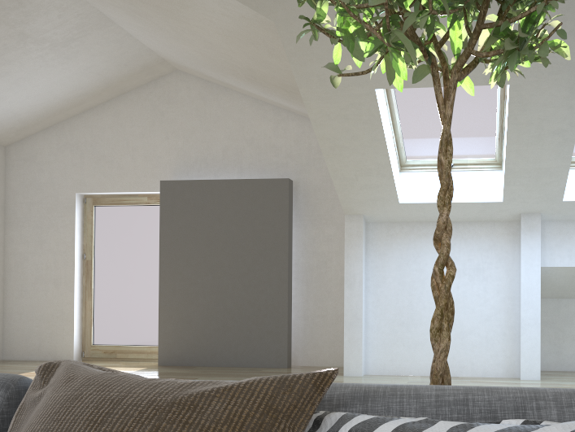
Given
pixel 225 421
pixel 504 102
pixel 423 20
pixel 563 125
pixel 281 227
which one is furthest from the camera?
pixel 281 227

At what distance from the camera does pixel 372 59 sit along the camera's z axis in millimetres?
5494

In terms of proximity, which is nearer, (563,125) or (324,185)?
(563,125)

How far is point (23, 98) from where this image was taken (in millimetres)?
8978

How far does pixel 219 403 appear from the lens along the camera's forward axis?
1.04 metres

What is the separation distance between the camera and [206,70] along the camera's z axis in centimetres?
867

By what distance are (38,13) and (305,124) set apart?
310 centimetres

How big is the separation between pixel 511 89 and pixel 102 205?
6.00 m

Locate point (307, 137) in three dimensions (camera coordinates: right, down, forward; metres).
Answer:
(0.25, -0.95, 9.01)

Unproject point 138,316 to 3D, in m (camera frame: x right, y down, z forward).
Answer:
(-1.91, 1.30, 9.56)

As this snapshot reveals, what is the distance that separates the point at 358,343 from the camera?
7.54 m

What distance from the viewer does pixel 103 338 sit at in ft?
31.7

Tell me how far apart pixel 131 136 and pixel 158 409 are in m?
8.85

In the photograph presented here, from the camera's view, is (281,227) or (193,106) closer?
(281,227)

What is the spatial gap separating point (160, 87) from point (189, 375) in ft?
12.5

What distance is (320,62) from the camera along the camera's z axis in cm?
560

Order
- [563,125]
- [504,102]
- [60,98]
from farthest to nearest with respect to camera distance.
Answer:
[60,98] > [504,102] > [563,125]

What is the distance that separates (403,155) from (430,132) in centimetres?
47

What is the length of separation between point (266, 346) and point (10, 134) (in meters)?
4.27

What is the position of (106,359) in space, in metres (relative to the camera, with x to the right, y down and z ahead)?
(-2.33, 1.86, 9.59)

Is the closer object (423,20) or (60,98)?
(423,20)

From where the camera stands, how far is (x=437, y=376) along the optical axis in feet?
5.05

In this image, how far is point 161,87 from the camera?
959cm
